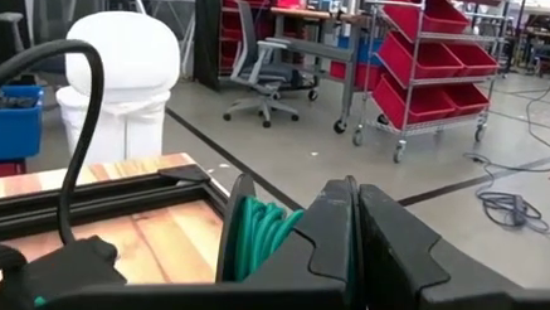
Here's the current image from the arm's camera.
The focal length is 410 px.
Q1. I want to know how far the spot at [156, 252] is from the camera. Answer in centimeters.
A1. 48.2 centimeters

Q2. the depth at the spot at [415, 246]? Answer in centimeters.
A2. 6.9 centimeters

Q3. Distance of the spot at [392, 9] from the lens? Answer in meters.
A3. 2.787 meters

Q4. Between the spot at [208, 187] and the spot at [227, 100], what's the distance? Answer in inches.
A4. 146.2 inches

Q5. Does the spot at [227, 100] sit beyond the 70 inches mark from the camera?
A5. yes

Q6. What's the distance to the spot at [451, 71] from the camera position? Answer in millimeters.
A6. 2946 millimeters

